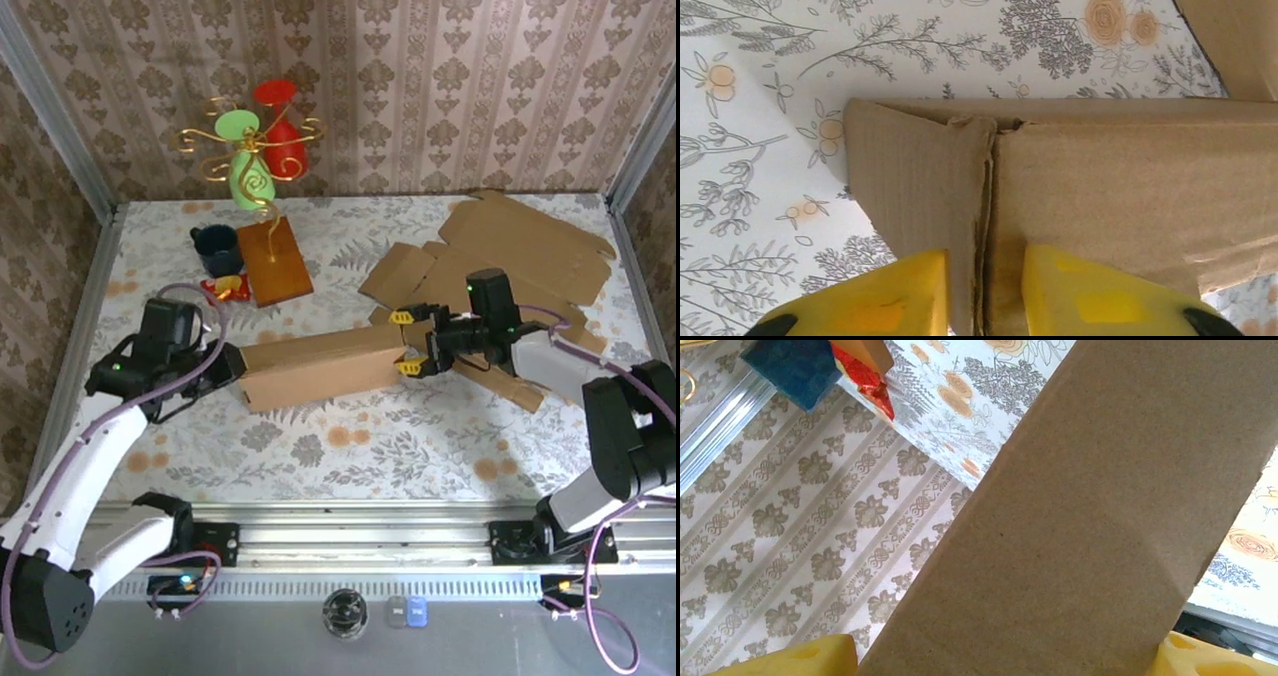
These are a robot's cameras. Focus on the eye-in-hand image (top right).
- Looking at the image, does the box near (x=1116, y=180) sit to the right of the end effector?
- Yes.
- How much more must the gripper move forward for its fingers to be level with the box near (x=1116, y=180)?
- 2.1 cm.
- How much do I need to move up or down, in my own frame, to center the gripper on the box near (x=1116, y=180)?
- Up: 0.9 cm.
